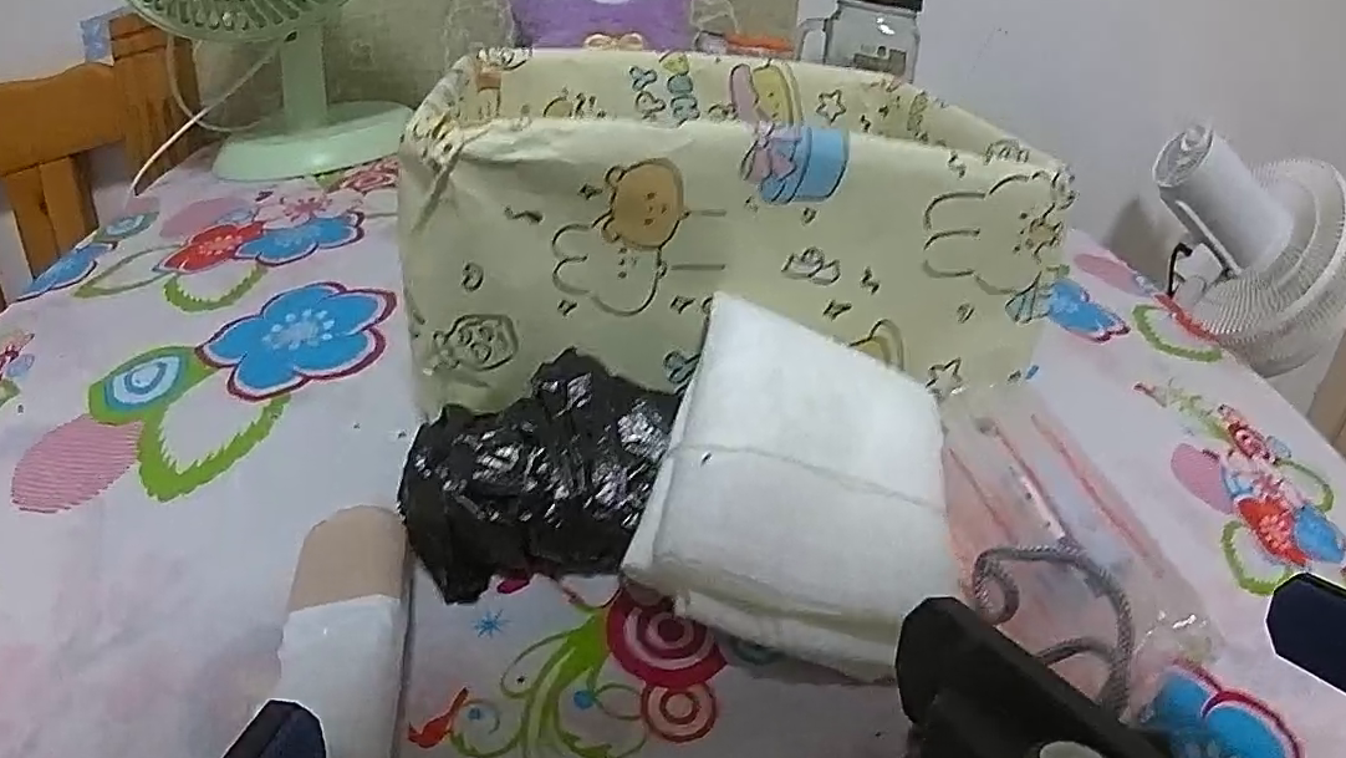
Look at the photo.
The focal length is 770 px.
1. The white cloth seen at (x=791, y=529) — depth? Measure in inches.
6.3 in.
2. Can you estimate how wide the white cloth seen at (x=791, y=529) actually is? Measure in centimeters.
That'd be about 6.9 cm.
